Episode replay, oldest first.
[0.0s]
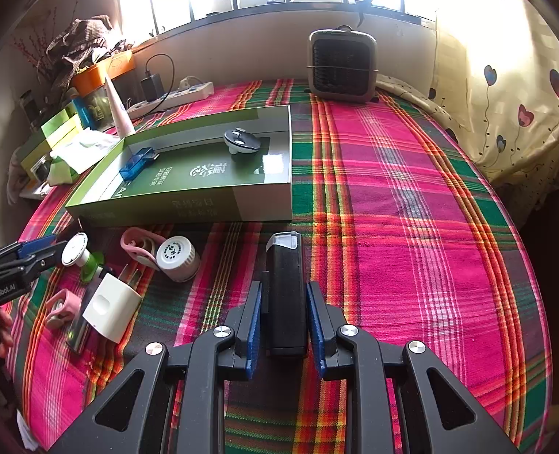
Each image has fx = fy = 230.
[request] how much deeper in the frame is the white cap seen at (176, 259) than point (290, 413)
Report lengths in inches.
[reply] ~1.8 inches.
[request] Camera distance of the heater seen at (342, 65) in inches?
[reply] ~11.3 inches.
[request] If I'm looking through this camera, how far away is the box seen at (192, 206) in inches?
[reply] ~6.1 inches.
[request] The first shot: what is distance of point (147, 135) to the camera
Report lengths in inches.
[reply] ~10.0 inches.
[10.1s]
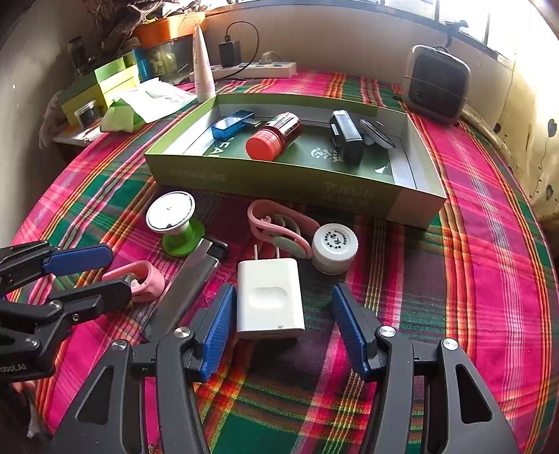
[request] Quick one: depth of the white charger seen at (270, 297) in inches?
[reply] ~4.1 inches.
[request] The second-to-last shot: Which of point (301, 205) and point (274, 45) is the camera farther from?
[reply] Point (274, 45).
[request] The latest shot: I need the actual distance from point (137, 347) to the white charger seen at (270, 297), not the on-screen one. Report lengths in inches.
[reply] ~2.6 inches.
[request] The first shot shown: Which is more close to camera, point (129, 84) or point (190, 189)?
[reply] Point (190, 189).
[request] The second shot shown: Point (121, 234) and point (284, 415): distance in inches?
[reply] ~7.0 inches.
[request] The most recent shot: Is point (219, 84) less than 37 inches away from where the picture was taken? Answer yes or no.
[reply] Yes.
